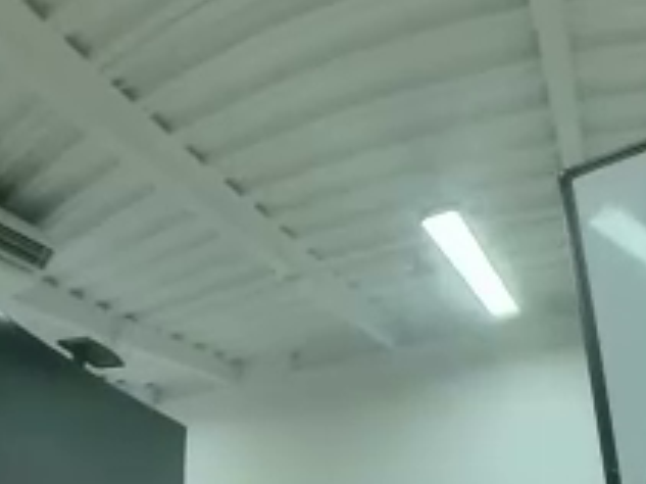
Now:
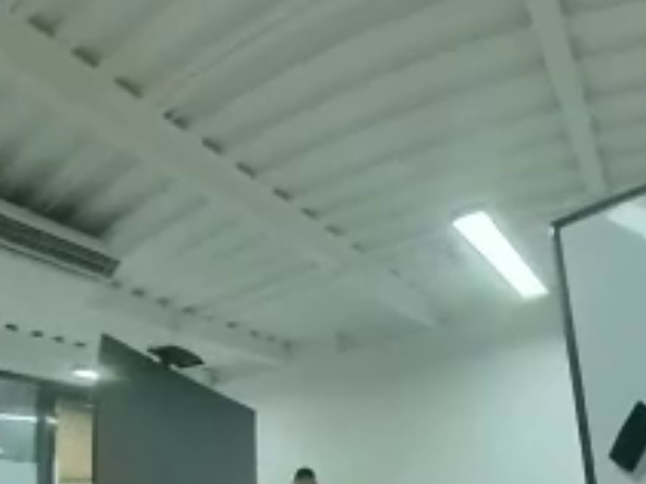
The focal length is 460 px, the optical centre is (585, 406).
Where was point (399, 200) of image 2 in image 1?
[364, 201]
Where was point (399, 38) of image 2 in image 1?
[378, 10]
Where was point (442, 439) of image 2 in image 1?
[399, 474]
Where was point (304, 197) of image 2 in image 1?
[260, 191]
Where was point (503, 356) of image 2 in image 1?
[467, 382]
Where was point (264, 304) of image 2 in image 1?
[213, 314]
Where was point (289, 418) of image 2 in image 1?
[232, 444]
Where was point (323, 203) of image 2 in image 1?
[279, 199]
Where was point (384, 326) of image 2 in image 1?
[341, 344]
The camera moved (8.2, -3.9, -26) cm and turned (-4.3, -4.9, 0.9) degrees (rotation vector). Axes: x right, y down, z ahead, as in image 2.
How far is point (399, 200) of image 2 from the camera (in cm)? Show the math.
Match in image 1: (364, 201)
Lens distortion: too large to triangulate
Depth by eye ≈ 259.5 cm
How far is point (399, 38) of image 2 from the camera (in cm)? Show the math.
Match in image 1: (378, 10)
Lens distortion: too large to triangulate
Depth by eye ≈ 149.3 cm
